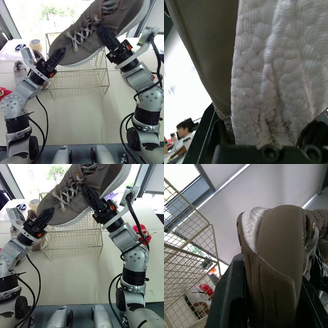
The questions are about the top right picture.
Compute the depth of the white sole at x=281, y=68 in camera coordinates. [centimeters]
About 6.8 centimeters
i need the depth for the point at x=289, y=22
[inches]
About 2.4 inches
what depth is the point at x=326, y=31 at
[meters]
About 0.061 meters
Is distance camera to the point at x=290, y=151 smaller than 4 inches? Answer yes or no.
Yes
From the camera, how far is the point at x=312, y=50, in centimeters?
About 6.5 centimeters
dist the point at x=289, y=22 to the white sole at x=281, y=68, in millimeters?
About 22 millimeters
